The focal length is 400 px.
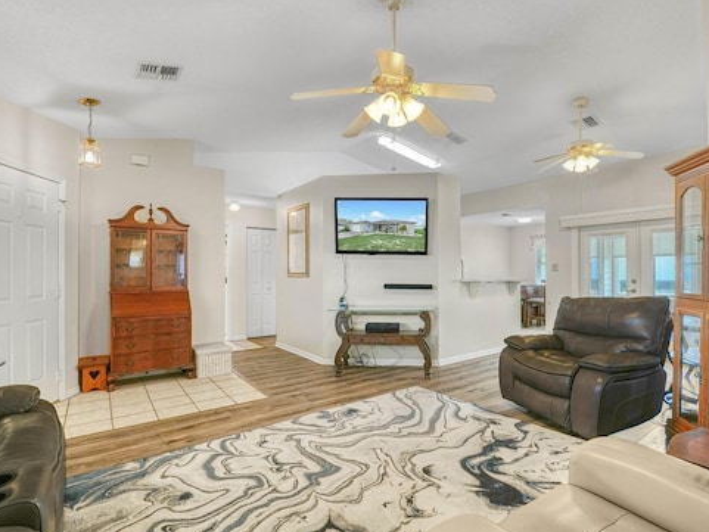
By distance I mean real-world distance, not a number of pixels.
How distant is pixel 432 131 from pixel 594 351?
224cm

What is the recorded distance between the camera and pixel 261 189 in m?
6.55

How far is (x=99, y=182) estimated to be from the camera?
4599 mm

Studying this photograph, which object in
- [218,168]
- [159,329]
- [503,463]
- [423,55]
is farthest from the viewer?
[218,168]

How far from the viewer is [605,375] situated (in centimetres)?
260

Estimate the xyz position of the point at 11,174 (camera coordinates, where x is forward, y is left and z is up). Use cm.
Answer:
(365, 282, 76)

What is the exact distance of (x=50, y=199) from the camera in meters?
4.08

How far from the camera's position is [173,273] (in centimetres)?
476

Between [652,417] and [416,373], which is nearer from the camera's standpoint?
[652,417]

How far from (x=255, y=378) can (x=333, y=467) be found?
244cm

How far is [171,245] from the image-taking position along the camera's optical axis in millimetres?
4761

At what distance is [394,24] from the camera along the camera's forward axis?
2.40 m

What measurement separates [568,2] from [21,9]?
10.2 feet

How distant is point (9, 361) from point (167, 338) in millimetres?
1240

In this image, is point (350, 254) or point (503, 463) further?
point (350, 254)

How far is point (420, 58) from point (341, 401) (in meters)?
2.95

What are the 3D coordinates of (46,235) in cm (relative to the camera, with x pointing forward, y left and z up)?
(403, 282, 29)

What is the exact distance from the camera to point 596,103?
3.51 m

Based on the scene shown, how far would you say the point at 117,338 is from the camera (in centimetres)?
433

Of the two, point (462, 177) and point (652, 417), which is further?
point (462, 177)

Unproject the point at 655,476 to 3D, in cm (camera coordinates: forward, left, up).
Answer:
(112, -91, -64)

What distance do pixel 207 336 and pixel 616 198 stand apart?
556 cm

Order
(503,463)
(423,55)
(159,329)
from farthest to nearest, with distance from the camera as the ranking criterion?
(159,329) > (423,55) > (503,463)
